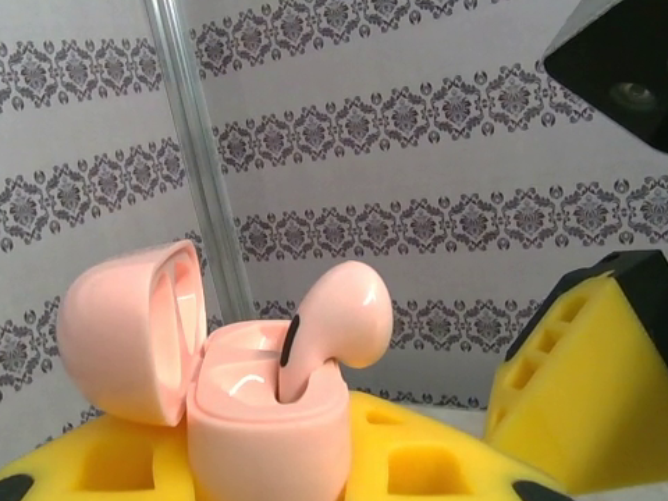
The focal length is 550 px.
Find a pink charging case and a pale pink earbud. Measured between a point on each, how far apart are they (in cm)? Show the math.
Pink charging case: pixel (269, 459), depth ~ 5.9 cm
Pale pink earbud: pixel (340, 323), depth ~ 7.4 cm
Offset across the image ~ 1.5 cm
Depth offset = 7.4 - 5.9 = 1.5 cm
Total distance = sqrt(offset across the image**2 + depth offset**2) = sqrt(1.5**2 + 1.5**2) = 2.1 cm
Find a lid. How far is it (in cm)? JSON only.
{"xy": [132, 313], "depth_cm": 6.4}
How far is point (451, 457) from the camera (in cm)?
6.8
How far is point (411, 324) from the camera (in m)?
0.71
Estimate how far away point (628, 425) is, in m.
0.14
